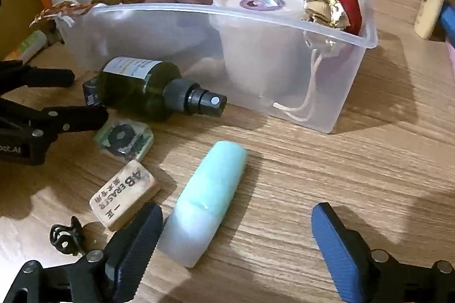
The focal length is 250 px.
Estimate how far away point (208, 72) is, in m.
0.157
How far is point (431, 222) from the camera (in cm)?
11.0
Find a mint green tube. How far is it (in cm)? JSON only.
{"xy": [196, 216], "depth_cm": 11.1}
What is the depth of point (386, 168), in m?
0.136
